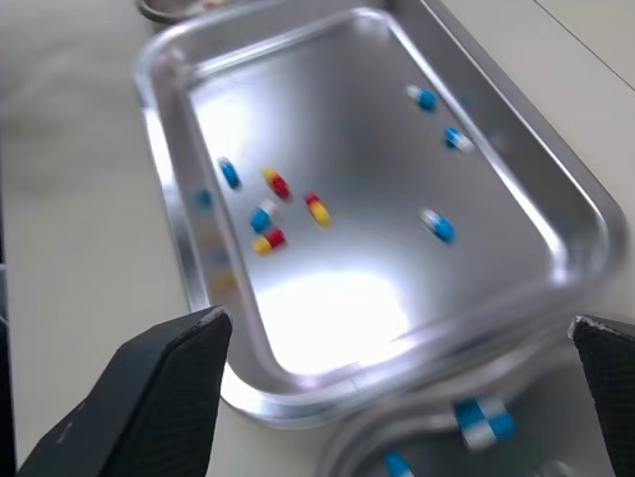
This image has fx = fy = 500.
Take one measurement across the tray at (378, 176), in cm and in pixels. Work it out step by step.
Real span ≈ 20.4 cm
Edges: (178, 249), (539, 118)
Apparent span = √((539 - 178)² + (249 - 118)²) = 384 px
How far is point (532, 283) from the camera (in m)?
0.245
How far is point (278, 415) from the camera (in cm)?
20.6
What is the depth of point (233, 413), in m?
0.231
